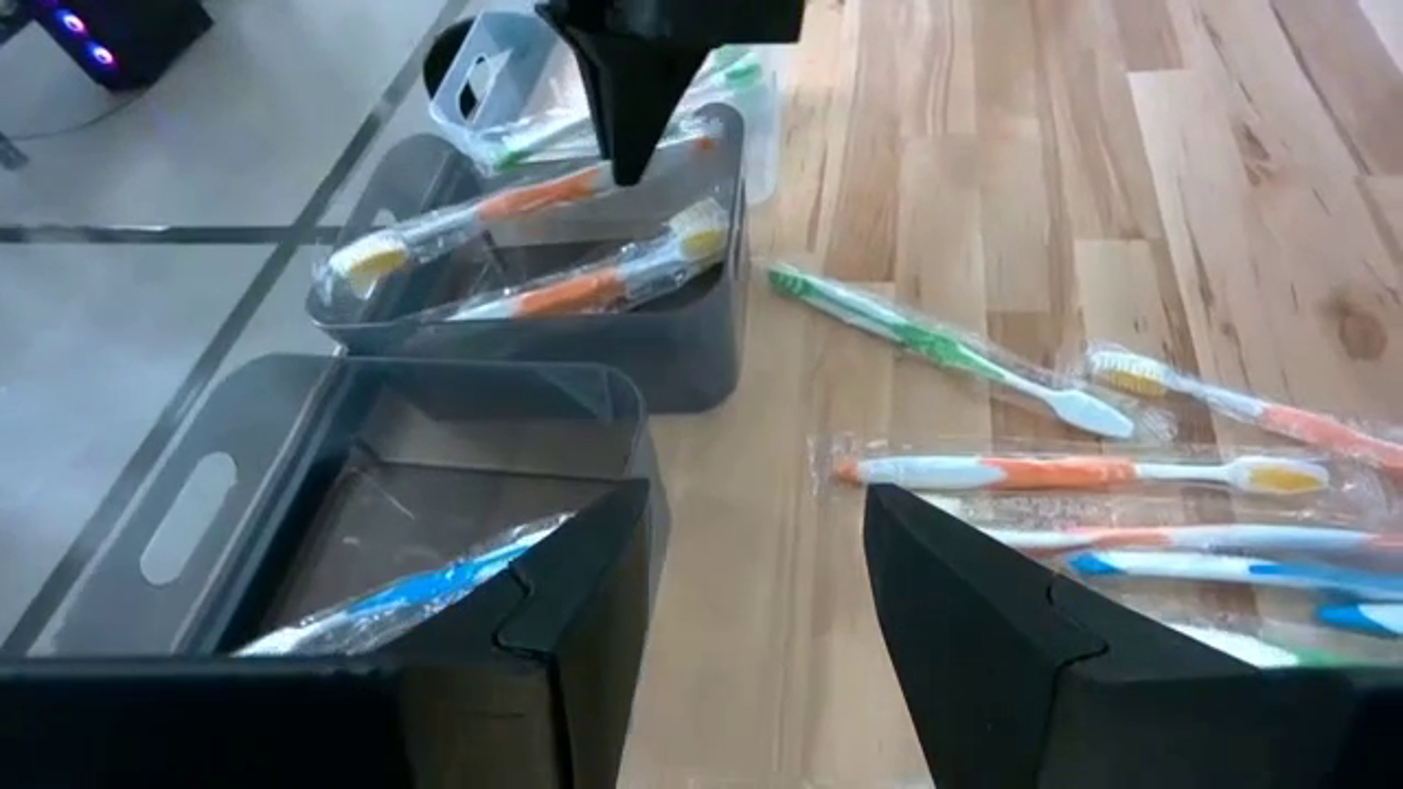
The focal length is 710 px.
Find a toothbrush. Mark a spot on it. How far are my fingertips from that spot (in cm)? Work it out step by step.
Where the fingertips would meet: pixel (772, 525), depth: about 11.0 cm
Toothbrush: pixel (829, 296), depth: about 37.8 cm
Ahead = object depth - fingertip depth = 37.8 - 11.0 = 26.8 cm
Right of the fingertips: about 5.5 cm
Down from the fingertips: about -7.5 cm
Straight-line distance = sqrt(ahead^2 + right^2 + down^2) = sqrt(26.8^2 + 5.5^2 + (-7.5)^2) = 28.4 cm
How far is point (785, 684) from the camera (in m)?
0.28
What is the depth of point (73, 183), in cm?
257.6
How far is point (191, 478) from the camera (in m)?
0.30
